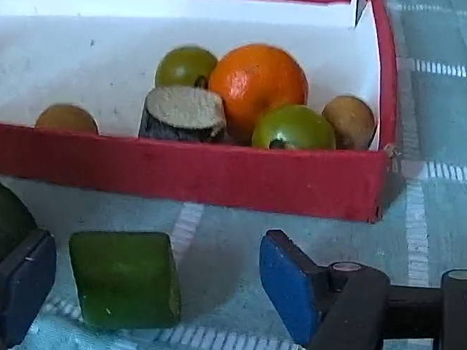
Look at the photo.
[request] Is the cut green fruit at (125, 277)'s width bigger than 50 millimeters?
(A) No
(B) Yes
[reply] A
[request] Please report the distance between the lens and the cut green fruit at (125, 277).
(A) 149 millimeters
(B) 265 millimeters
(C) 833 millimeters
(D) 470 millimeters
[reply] A
